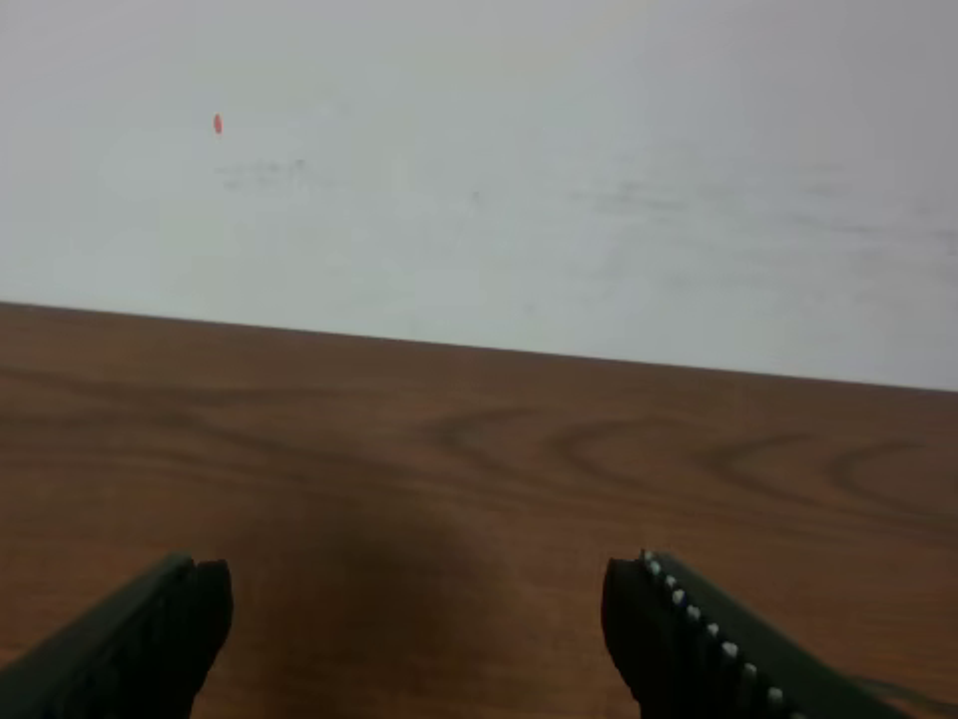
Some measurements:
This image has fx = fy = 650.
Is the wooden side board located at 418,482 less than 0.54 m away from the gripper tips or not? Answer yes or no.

Yes

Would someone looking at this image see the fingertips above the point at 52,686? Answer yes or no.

Yes

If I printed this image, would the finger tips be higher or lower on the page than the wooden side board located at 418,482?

Lower

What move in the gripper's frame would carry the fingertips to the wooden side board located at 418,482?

Left: 0.002 m, down: 0.196 m and forward: 0.289 m

